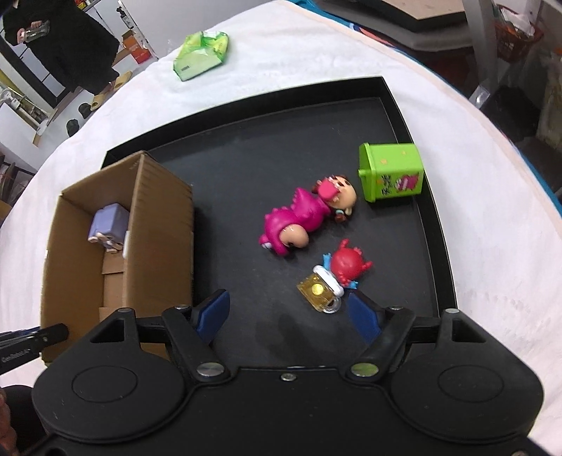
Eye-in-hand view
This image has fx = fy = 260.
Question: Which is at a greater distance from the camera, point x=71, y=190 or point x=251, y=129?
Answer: point x=251, y=129

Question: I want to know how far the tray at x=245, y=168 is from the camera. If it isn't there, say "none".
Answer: 294 mm

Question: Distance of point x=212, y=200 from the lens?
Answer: 290 mm

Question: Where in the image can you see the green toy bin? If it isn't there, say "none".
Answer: x=390, y=172

